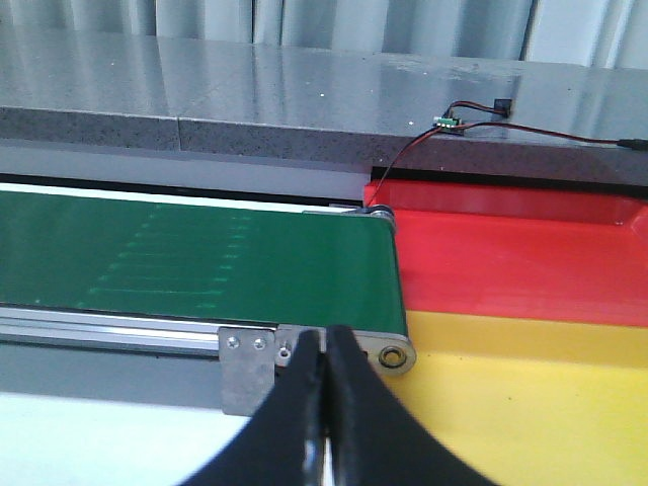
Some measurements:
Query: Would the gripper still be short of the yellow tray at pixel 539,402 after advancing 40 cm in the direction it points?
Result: nope
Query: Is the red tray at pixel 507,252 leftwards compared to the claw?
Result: nope
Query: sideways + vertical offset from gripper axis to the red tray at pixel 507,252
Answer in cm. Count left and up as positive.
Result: -18.5, -12.9
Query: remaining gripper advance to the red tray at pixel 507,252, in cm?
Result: 37.5
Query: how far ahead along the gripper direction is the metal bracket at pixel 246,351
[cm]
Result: 15.1
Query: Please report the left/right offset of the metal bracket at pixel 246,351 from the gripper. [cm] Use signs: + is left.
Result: 4.7
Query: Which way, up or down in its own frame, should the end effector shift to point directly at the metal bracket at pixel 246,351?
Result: down
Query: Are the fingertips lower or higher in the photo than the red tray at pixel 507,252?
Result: lower
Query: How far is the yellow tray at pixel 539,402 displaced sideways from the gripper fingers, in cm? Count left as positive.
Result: -14.1
